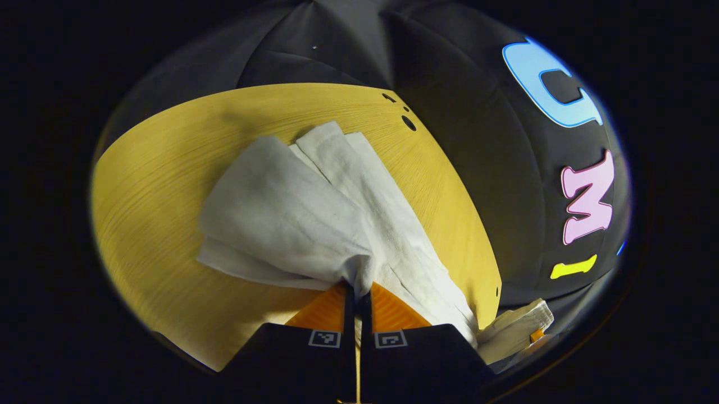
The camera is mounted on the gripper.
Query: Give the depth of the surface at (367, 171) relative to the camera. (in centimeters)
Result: 19.3 centimetres
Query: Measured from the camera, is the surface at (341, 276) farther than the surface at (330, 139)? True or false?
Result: false
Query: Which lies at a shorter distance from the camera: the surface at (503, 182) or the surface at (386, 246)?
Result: the surface at (386, 246)
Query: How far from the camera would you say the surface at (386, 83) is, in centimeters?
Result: 42.1 centimetres
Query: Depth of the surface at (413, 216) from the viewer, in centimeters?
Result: 23.2 centimetres
